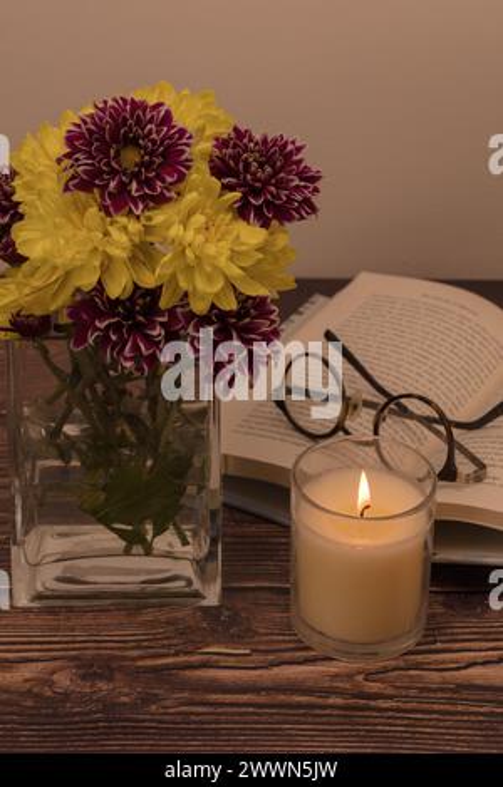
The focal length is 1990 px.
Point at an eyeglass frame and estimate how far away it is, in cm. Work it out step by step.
Location: (396, 401)
Opposite edges: (285, 370), (487, 468)
Size in the image = sqrt((487 - 285)**2 + (468 - 370)**2) = 225 px
True size ~ 14.4 cm
Depth = focal length * true size / size in the image = 1990 * 14.4 / 225 = 127.4 cm
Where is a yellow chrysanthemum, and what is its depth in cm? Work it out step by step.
Location: (215, 250)
Opposite edges: (146, 215), (290, 287)
Size in the image = sqrt((290 - 146)**2 + (287 - 215)**2) = 161 px
True size ~ 8.8 cm
Depth = focal length * true size / size in the image = 1990 * 8.8 / 161 = 108.8 cm
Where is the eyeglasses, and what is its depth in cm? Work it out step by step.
Location: (384, 416)
Opposite edges: (284, 380), (487, 468)
Size in the image = sqrt((487 - 284)**2 + (468 - 380)**2) = 221 px
True size ~ 15.1 cm
Depth = focal length * true size / size in the image = 1990 * 15.1 / 221 = 136.0 cm
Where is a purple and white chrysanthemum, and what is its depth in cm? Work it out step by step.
Location: (128, 154)
Opposite edges: (61, 156), (190, 153)
Size in the image = sqrt((190 - 61)**2 + (156 - 153)**2) = 129 px
True size ~ 7.0 cm
Depth = focal length * true size / size in the image = 1990 * 7.0 / 129 = 108.0 cm
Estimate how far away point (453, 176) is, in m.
1.637
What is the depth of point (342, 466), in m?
1.244
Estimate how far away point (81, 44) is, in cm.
159.1
